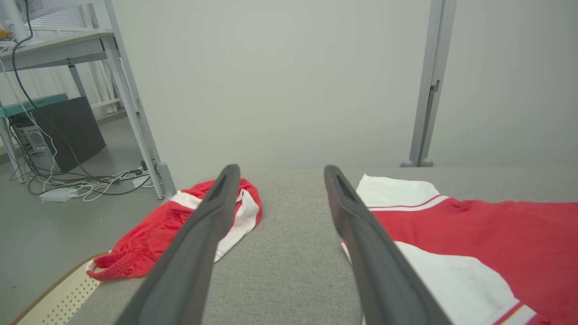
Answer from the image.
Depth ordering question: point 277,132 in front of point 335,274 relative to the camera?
No.
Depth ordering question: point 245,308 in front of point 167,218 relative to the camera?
Yes.
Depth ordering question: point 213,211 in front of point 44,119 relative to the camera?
Yes.
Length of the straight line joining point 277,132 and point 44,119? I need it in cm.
I'd say 161.2 centimeters.
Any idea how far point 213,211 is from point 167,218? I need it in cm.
My estimate is 34.9 centimeters.
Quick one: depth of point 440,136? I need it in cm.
It's about 71.8 centimeters away.
